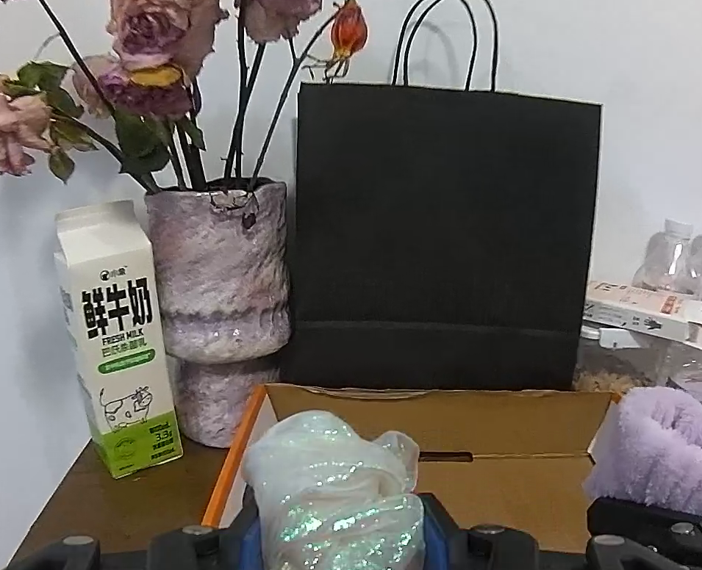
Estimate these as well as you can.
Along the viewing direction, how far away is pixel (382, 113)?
0.435 m from the camera.

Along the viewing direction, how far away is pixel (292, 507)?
0.118 m from the camera.

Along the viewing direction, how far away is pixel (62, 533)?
0.361 m from the camera.

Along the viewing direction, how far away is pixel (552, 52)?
0.515 m from the camera.

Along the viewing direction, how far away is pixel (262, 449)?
0.138 m from the camera.

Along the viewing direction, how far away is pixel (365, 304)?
0.469 m from the camera.

